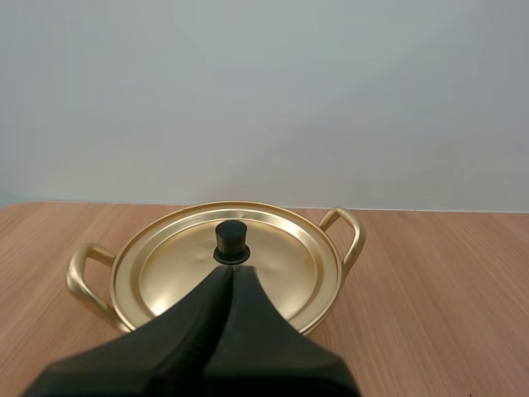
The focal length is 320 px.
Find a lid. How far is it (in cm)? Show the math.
Position in the image: (273, 257)
Edge pixels: (114, 263), (340, 269)
Span in the image = √((340 - 114)² + (269 - 263)²) = 226 px
True span ≈ 16.5 cm
Depth = focal length × true span / span in the image = 320 × 16.5 / 226 = 23.4 cm
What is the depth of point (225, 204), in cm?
31.3
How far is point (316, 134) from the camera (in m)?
0.402
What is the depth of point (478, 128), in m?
0.399
